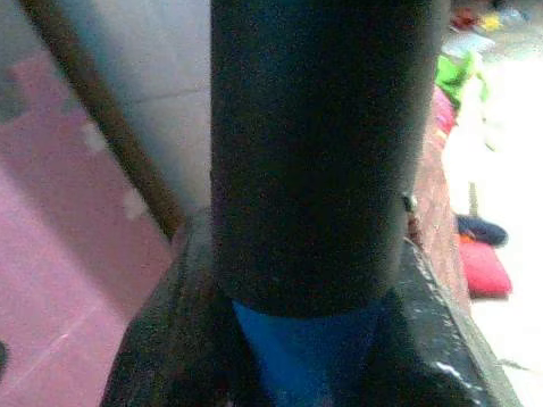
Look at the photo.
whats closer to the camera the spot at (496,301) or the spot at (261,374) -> The spot at (261,374)
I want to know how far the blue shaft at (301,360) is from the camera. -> 6.1cm
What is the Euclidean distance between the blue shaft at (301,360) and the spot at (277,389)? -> 0.6cm
